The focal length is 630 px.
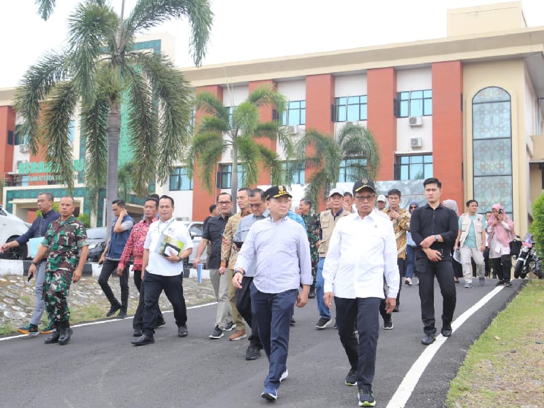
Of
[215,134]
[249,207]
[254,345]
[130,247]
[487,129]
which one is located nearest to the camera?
[254,345]

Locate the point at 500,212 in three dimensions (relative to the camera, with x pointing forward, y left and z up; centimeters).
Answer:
(1464, -526, -20)

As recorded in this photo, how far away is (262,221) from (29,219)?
46501 millimetres

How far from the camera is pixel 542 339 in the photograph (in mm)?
8002

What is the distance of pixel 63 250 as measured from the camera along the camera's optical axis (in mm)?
8290

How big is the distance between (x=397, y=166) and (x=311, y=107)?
23.7ft

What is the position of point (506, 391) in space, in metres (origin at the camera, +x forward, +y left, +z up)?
(5.60, -2.07, -1.65)

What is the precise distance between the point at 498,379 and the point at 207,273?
14.4 m

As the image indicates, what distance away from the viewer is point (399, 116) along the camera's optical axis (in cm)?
4306

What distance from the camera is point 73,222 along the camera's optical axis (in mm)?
8440

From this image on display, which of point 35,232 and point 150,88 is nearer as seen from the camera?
point 35,232

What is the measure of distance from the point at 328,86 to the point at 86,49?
2948 centimetres

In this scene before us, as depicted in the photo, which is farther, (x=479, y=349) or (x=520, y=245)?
(x=520, y=245)

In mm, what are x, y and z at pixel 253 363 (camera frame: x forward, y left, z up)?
(6752, 193, -1704)

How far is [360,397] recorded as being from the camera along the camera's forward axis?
503cm

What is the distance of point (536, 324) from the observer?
359 inches

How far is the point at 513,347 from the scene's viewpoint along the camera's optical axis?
749 cm

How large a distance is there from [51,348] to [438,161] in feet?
119

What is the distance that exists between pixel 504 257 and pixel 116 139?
34.5 ft

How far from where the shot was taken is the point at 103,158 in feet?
61.4

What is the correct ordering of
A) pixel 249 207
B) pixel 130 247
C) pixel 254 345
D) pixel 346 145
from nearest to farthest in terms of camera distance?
pixel 254 345, pixel 249 207, pixel 130 247, pixel 346 145

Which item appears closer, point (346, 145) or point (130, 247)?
point (130, 247)

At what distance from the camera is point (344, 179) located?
40.2m
